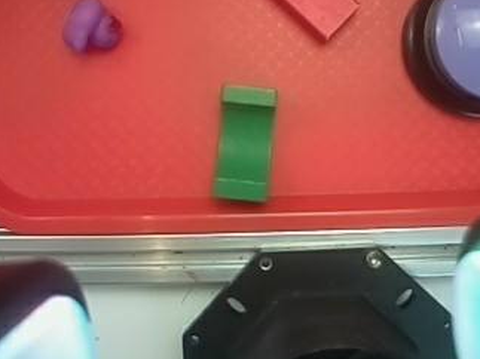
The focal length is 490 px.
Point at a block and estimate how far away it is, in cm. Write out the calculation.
Location: (245, 144)
Edge pixels: (239, 201), (251, 88)
Size in the image = √((251 - 239)² + (201 - 88)²) = 114 px
Physical size ≈ 6.1 cm
Depth = focal length · physical size / size in the image = 490 · 6.1 / 114 = 26.2 cm
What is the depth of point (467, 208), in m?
0.28
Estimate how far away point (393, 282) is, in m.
0.26
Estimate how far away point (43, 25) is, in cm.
29.1
